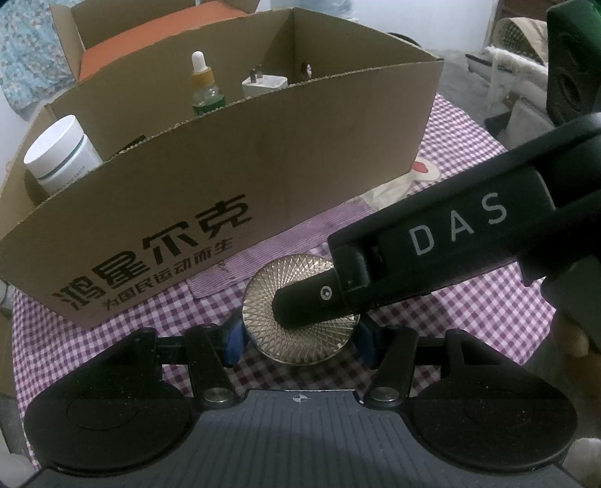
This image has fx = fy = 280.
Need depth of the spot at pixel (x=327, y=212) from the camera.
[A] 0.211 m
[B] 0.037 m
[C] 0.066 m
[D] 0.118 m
A
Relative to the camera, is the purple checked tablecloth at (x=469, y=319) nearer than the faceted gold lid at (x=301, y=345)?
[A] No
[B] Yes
A
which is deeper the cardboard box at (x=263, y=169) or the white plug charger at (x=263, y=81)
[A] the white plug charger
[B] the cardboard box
A
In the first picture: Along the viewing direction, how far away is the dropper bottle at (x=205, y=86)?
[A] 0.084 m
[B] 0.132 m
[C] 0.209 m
C
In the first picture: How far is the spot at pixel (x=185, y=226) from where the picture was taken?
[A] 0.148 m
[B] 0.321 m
A
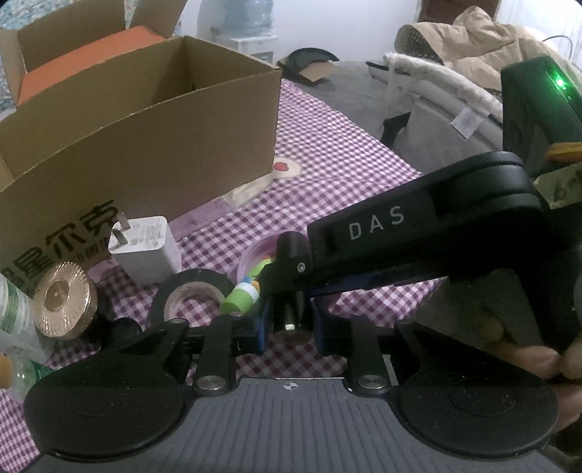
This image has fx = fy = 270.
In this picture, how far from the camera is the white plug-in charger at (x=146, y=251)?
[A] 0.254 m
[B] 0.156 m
B
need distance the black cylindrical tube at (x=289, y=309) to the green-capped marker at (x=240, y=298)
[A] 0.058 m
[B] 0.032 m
B
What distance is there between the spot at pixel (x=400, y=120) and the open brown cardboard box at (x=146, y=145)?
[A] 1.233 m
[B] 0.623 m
B
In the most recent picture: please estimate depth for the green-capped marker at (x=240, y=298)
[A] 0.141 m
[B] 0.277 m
A
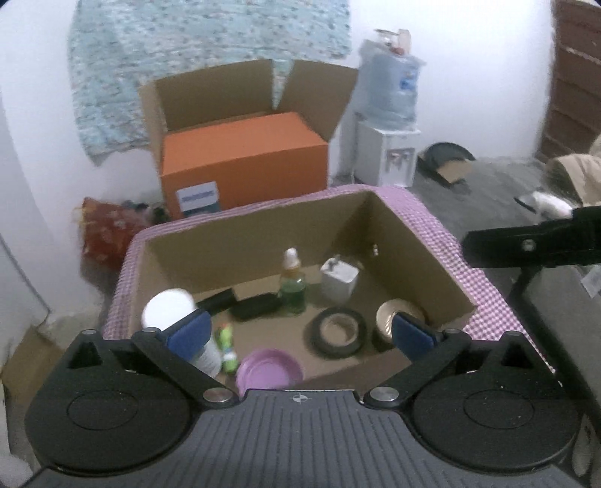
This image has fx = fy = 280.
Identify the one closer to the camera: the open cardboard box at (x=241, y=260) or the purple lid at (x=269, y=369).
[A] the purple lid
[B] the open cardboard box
A
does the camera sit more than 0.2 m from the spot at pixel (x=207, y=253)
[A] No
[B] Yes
B
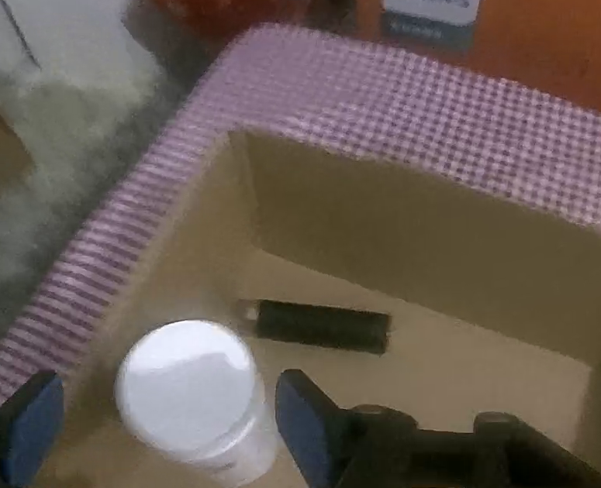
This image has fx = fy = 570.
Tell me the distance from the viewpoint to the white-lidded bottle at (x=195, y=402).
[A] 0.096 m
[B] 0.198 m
B
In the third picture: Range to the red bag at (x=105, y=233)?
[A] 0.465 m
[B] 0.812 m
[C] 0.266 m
B
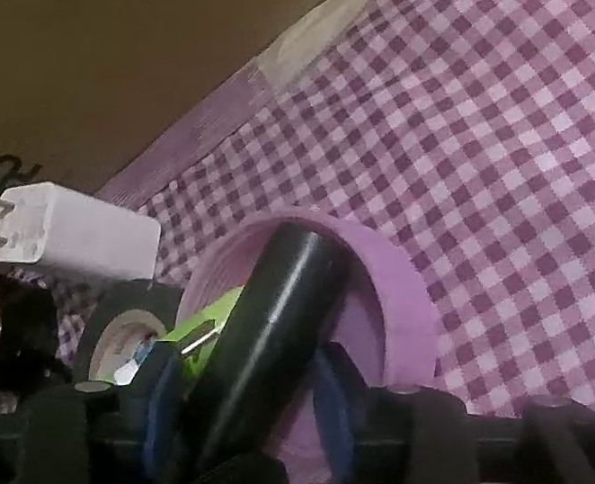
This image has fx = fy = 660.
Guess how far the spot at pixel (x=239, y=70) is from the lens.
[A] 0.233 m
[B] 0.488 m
A
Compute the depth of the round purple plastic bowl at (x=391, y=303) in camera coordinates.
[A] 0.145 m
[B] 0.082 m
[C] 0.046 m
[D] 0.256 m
A
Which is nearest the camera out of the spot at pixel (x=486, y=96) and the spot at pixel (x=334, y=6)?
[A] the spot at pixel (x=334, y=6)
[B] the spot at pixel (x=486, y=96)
B
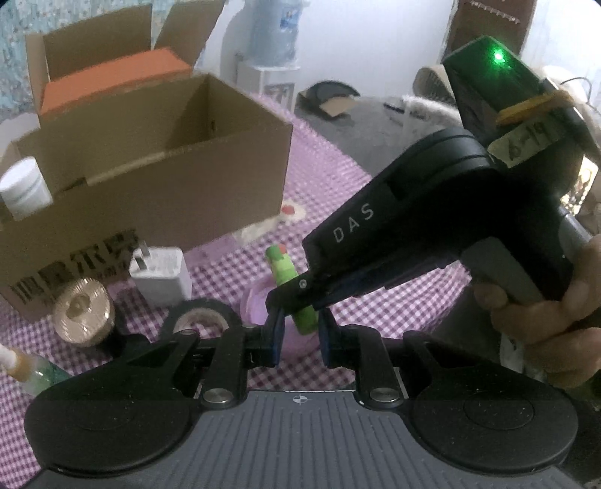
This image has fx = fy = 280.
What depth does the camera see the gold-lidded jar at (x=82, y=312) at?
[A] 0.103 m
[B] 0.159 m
B
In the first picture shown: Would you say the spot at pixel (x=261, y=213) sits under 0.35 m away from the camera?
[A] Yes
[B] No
A
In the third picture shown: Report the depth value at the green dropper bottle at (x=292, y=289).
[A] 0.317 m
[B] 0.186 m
A
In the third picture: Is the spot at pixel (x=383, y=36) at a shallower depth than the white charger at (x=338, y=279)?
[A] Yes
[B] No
B
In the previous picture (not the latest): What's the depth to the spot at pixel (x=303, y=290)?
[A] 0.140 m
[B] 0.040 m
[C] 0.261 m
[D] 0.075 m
A
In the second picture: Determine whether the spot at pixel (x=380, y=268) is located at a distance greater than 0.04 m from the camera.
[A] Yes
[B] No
A
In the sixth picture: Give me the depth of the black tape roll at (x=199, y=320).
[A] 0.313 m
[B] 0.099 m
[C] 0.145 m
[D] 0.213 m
D
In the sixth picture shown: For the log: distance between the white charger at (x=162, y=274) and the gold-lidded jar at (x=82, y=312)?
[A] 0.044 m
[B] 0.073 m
B
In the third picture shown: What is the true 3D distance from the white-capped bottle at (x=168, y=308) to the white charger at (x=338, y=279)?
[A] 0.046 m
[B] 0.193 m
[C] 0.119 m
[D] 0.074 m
B
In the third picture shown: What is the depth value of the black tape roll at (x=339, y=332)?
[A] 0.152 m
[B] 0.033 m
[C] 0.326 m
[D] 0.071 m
C
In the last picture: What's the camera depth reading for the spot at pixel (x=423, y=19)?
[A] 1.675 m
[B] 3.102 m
A
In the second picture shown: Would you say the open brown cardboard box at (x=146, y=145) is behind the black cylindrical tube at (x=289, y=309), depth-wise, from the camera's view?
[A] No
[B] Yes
B
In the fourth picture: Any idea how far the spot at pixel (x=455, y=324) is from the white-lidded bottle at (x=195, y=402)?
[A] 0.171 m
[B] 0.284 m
A
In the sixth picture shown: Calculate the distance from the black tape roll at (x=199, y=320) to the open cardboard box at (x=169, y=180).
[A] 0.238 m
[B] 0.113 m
B
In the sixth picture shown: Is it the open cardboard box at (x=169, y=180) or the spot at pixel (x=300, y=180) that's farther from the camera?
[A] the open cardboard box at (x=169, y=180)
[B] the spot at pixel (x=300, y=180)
B
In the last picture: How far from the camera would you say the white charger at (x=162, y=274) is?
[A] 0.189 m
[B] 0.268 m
A
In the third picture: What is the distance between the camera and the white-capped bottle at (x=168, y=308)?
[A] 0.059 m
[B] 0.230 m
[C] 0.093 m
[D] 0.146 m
B
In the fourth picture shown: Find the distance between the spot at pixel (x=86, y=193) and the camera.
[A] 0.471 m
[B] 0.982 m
B
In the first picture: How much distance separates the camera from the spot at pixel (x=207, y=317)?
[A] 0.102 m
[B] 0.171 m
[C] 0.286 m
B
